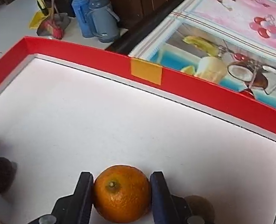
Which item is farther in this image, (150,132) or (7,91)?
(7,91)

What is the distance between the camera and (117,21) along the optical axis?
148.0 centimetres

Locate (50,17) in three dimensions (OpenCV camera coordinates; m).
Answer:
(-0.748, -0.837, 1.760)

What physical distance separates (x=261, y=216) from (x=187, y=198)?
5.2cm

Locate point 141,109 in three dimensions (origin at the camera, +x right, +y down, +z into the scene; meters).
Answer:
(0.003, -0.002, 0.165)

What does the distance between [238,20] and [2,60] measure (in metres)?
0.266

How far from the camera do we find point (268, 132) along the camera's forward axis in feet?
0.449

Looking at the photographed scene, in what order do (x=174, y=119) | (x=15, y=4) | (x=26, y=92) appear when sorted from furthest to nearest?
1. (x=15, y=4)
2. (x=26, y=92)
3. (x=174, y=119)

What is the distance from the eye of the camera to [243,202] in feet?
0.395

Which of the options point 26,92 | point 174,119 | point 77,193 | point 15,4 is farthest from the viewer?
point 15,4

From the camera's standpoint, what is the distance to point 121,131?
15.6 centimetres

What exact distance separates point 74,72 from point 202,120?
0.117 m

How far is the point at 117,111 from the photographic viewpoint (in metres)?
0.166

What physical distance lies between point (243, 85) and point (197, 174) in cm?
9.8

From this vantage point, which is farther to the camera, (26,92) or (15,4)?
(15,4)

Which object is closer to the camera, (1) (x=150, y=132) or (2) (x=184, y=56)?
(1) (x=150, y=132)

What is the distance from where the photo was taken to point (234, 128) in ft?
0.488

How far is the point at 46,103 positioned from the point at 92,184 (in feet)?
0.317

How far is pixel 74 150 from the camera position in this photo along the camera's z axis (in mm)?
150

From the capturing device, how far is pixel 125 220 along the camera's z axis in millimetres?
103

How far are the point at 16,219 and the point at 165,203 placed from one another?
4.02 inches

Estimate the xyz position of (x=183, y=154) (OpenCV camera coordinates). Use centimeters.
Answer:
(3.0, 2.7, 14.3)

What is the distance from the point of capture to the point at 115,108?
0.549ft
